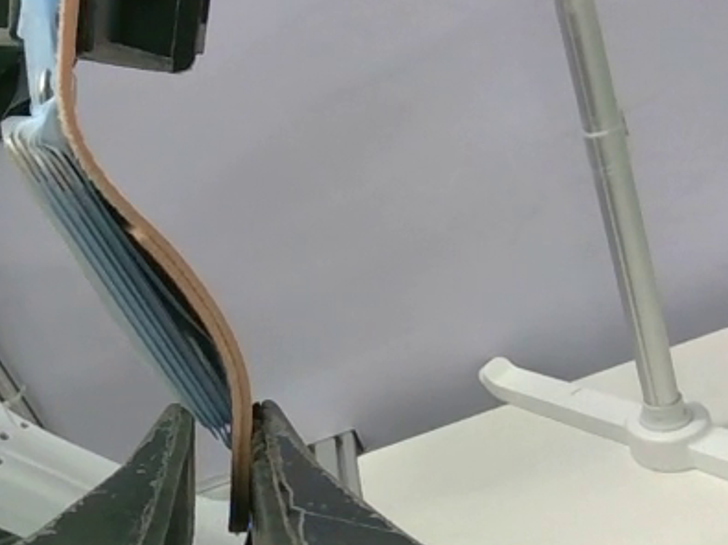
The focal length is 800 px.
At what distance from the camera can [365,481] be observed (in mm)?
723

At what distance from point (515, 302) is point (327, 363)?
18.2cm

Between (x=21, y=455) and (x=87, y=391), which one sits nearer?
(x=21, y=455)

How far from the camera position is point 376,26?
0.659 m

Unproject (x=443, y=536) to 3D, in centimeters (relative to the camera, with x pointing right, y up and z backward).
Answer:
(6.0, -20.7, -62.8)

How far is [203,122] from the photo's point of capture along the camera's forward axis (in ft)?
2.212

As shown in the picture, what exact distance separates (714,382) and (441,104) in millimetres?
313

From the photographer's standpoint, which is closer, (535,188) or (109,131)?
(109,131)

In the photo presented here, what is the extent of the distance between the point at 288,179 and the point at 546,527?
348 mm

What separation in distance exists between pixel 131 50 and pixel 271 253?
20.28 inches

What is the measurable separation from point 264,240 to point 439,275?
6.39 inches

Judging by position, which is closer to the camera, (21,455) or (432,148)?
(21,455)

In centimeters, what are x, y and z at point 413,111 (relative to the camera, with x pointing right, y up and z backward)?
(3.8, 13.3, -68.9)

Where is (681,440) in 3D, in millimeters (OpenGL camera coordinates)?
(221, -121, -604)

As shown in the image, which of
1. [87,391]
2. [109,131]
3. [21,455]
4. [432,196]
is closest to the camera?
[21,455]

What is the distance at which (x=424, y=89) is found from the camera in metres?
0.682

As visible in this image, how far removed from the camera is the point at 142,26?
0.704 feet

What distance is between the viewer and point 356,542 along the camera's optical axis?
3.20 inches

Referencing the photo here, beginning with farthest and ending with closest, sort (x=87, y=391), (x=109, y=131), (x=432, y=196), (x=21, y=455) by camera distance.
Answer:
(x=87, y=391) > (x=432, y=196) > (x=109, y=131) > (x=21, y=455)

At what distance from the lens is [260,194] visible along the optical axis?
703 millimetres

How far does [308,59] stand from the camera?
663 millimetres

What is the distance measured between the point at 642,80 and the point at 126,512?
0.680 m

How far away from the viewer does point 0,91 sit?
0.316 metres
